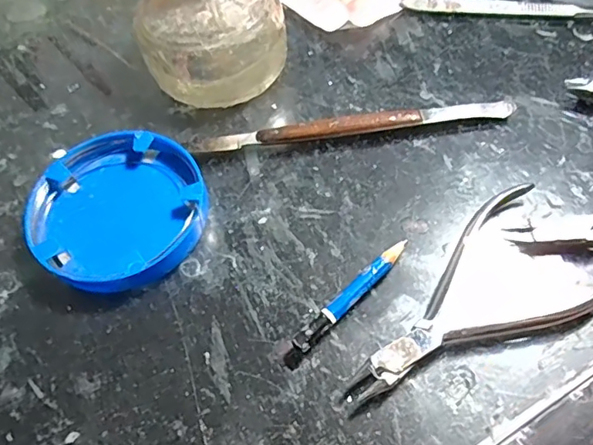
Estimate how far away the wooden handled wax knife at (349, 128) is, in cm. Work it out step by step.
Edges: (185, 146), (516, 105)
Actual size across the view ≈ 17.0 cm
Size in the image = √((516 − 185)² + (146 − 105)²) = 334 px
Focal length ≈ 530 px
Depth = focal length × actual size / size in the image = 530 × 17.0 / 334 = 27.0 cm
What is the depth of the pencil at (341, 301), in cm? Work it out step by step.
Edges: (406, 239), (284, 365)
Actual size across the view ≈ 7.5 cm
Size in the image = √((406 − 284)² + (365 − 239)²) = 175 px
Depth = focal length × actual size / size in the image = 530 × 7.5 / 175 = 22.7 cm
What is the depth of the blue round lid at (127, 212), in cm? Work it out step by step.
Edges: (23, 212), (209, 211)
Actual size across the view ≈ 8.7 cm
Size in the image = √((209 − 23)² + (212 − 211)²) = 186 px
Depth = focal length × actual size / size in the image = 530 × 8.7 / 186 = 24.8 cm
